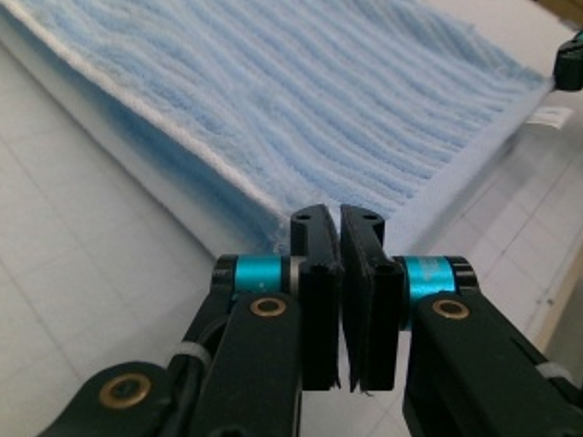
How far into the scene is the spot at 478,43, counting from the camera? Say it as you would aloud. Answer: Twenty-eight centimetres.
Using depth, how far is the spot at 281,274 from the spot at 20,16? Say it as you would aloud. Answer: Sixteen centimetres.
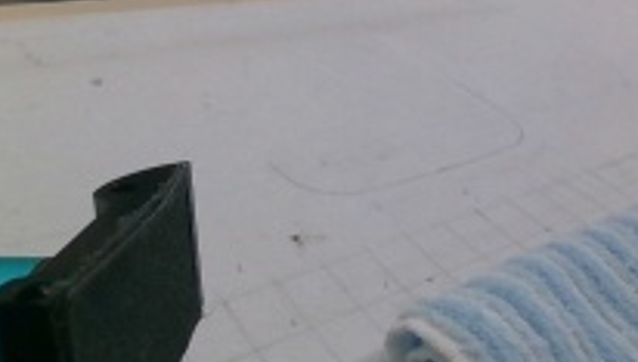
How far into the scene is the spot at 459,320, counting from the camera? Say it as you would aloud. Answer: Nineteen centimetres.
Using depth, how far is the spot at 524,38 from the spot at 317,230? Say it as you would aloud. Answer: Twenty-nine centimetres.
